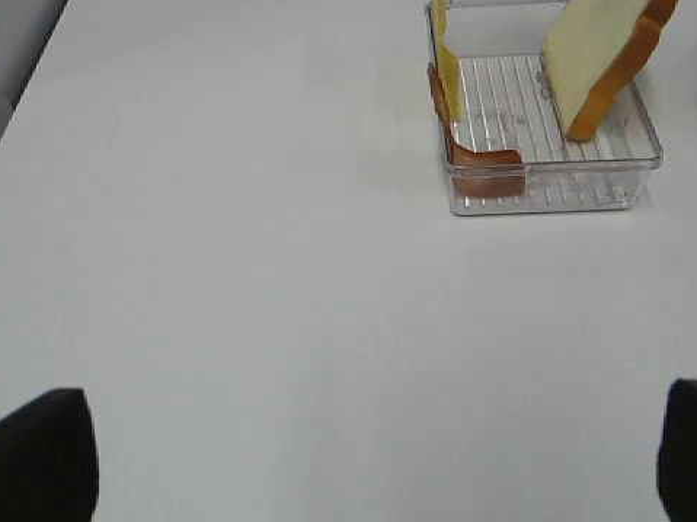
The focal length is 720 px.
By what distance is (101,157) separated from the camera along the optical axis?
0.53m

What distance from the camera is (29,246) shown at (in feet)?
1.57

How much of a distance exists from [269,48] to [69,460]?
1.756 ft

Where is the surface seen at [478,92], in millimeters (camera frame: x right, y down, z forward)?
(101, -132, 557)

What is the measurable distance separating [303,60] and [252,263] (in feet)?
0.71

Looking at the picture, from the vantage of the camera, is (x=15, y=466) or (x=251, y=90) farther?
(x=251, y=90)

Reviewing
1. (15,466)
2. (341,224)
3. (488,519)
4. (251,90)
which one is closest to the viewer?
(15,466)

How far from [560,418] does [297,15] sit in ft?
1.39

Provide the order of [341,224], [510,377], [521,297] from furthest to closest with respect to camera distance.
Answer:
[341,224] → [521,297] → [510,377]

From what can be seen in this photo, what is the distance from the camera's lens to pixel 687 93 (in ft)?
1.79

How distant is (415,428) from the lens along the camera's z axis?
15.06 inches

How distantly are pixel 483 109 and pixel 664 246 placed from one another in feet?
0.56

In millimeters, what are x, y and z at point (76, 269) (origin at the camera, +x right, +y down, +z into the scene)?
(-172, 5, 464)

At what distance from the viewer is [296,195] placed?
49.7 centimetres

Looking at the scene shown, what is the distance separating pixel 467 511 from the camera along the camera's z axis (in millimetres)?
353

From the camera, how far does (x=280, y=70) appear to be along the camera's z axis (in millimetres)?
586

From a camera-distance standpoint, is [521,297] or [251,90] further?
[251,90]

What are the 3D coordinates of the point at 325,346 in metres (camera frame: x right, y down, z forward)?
(-0.013, 0.050, 0.418)

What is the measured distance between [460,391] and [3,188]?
1.140 feet

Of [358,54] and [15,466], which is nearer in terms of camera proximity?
[15,466]

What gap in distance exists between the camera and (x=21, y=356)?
1.395 ft

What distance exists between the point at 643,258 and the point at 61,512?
409 mm

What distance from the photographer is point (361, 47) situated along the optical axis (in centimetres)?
60.0
